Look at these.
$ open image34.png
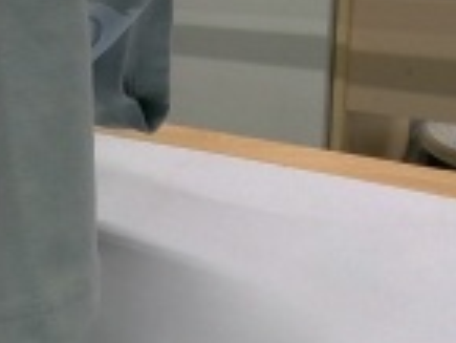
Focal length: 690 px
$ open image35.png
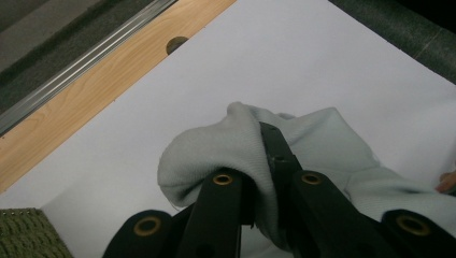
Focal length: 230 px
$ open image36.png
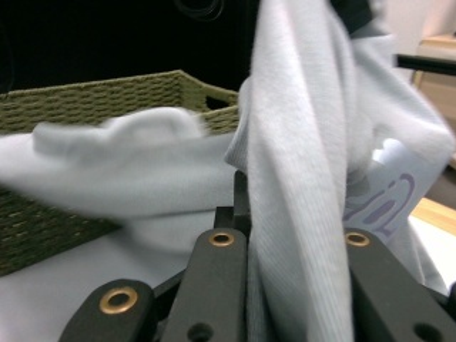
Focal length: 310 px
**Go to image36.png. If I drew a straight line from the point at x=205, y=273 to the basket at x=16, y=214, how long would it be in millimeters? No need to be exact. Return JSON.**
{"result_mm": 320}

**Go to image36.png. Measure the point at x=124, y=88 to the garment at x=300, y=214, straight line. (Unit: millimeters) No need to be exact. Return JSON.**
{"result_mm": 577}

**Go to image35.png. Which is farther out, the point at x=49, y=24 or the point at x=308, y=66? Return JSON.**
{"result": "point at x=49, y=24"}

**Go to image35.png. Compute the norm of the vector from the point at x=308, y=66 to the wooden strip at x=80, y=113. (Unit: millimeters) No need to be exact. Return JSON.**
{"result_mm": 388}

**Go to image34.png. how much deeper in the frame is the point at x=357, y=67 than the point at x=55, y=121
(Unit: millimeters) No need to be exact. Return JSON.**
{"result_mm": 1326}

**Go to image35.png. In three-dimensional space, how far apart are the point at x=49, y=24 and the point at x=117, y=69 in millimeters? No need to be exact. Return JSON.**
{"result_mm": 1104}

